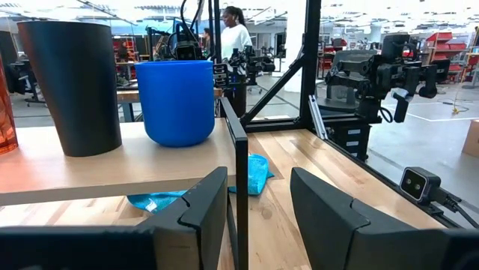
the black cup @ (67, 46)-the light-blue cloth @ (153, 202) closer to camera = black cup
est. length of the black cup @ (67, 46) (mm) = 129
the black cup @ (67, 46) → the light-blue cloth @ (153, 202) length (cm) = 26
